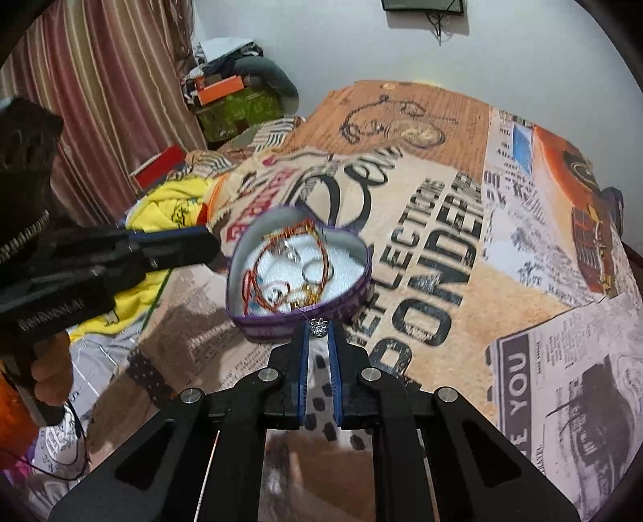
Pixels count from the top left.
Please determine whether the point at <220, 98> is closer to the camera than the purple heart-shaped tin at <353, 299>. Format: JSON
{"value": false}
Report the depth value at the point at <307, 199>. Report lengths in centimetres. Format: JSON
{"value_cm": 24}
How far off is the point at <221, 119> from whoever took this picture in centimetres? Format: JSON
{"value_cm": 131}
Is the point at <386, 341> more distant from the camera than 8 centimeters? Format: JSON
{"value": true}
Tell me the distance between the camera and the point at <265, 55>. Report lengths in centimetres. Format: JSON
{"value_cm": 124}
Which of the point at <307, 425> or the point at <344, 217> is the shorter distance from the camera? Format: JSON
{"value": "point at <307, 425>"}
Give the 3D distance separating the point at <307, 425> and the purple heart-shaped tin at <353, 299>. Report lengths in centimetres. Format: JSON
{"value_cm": 8}
